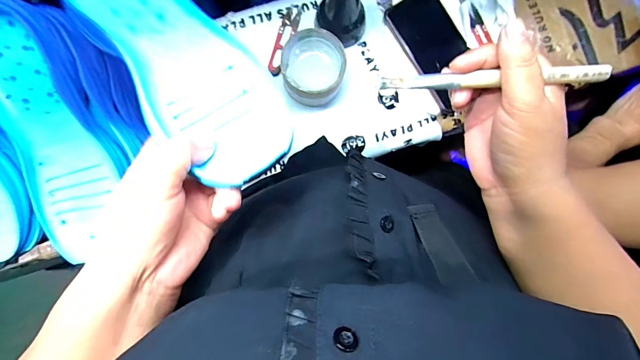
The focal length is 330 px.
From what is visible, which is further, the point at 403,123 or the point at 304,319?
the point at 403,123

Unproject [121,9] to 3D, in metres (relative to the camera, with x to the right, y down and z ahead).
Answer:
(-0.168, -0.145, 0.277)

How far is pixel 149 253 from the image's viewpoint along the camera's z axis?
202 mm

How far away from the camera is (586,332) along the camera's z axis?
15.9 centimetres

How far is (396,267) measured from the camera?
237mm

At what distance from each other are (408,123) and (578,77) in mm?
250

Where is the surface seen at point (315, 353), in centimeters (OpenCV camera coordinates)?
(-0.2, 7.9, 14.9)

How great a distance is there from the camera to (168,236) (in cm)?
21.1

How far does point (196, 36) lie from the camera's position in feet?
0.92

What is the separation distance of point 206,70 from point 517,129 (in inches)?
9.44

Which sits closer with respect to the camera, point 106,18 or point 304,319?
point 304,319

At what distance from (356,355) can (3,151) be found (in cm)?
40.3

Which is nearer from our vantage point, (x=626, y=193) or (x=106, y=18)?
(x=106, y=18)

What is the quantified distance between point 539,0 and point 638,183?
0.31 metres

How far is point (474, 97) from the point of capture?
0.921 feet

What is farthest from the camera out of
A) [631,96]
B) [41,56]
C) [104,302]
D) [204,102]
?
[631,96]

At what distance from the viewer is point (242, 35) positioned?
451 millimetres

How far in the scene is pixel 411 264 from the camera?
0.785 ft

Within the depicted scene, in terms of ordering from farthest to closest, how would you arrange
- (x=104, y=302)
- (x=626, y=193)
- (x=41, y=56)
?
(x=626, y=193)
(x=41, y=56)
(x=104, y=302)

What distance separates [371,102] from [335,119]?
0.194ft

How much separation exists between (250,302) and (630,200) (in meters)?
0.40

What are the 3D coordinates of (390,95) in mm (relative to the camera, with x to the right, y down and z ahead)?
(100, -120, 462)

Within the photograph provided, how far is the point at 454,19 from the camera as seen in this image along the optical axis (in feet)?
1.50
